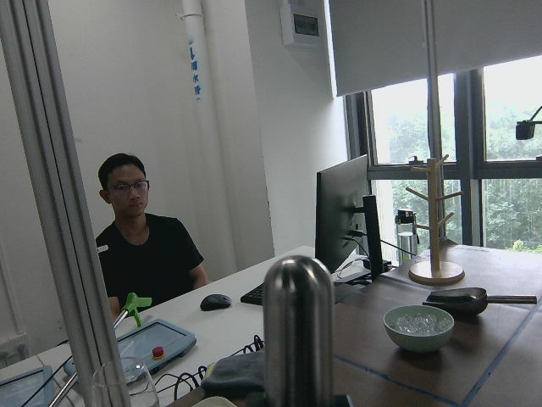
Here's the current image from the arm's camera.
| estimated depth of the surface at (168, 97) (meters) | 2.76 |
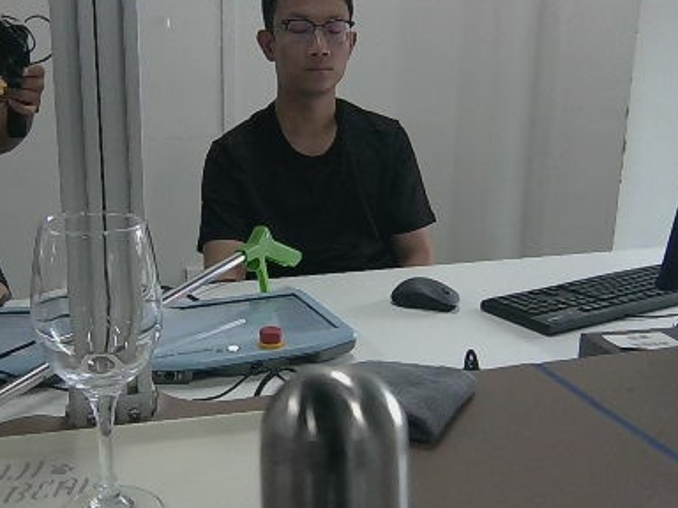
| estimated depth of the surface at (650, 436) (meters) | 0.66 |
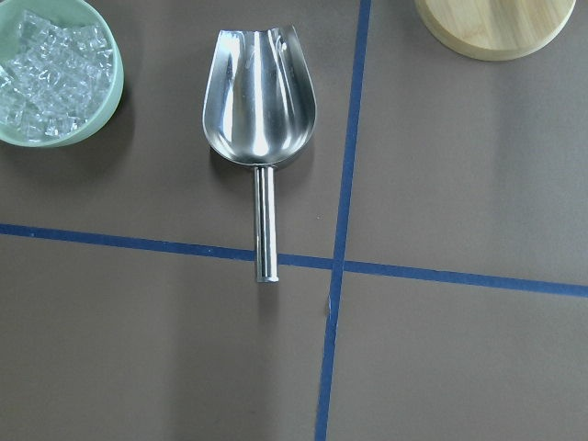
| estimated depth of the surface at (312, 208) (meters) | 0.39 |
